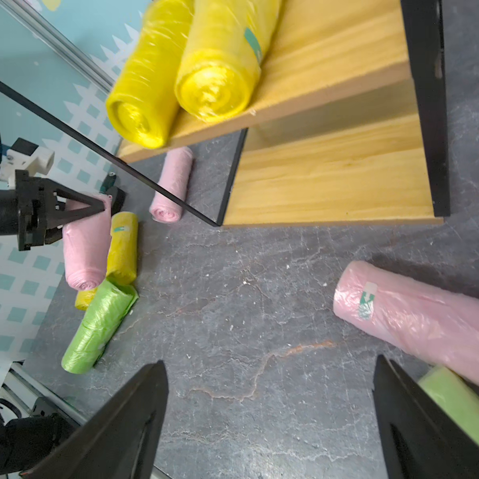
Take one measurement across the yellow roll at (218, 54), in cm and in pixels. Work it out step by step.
Real size ~ 4.8 cm
Endpoints: (186, 47), (260, 64)
Size in the image = sqrt((260 - 186)**2 + (64 - 47)**2) = 76 px
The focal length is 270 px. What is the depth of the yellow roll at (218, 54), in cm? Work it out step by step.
Depth = focal length * real size / size in the image = 270 * 4.8 / 76 = 17.1 cm
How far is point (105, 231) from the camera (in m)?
0.416
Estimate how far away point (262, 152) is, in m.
0.419
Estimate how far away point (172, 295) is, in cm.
42.0
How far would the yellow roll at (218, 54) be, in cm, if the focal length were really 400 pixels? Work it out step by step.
Depth = focal length * real size / size in the image = 400 * 4.8 / 76 = 25.3 cm
